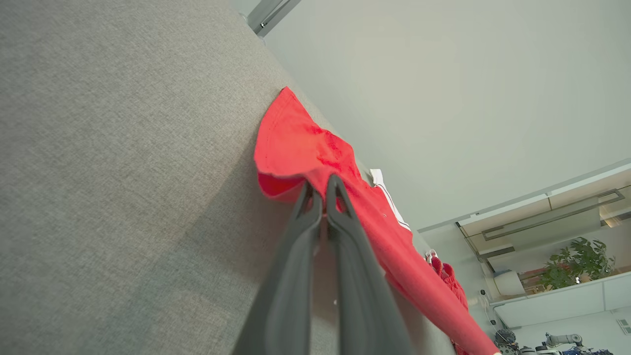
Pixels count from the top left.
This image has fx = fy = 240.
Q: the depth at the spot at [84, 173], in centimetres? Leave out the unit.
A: 13.3
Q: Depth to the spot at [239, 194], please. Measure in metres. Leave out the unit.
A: 0.204
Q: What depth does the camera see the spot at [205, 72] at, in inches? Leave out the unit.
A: 9.1
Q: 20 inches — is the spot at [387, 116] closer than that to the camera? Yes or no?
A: No.
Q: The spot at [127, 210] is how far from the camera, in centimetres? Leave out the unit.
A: 14.3
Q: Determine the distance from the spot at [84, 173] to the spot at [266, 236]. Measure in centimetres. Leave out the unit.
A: 13.1
